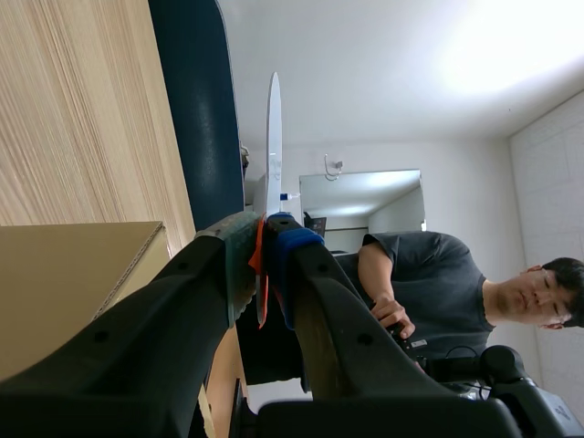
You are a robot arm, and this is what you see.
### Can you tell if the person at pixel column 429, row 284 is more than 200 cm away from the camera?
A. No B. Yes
A

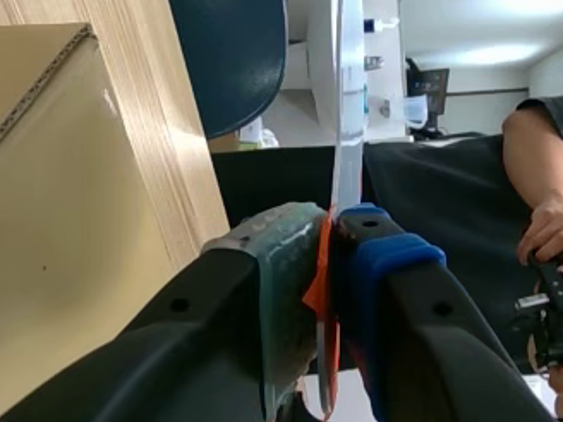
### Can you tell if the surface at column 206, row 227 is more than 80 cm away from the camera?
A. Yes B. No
B

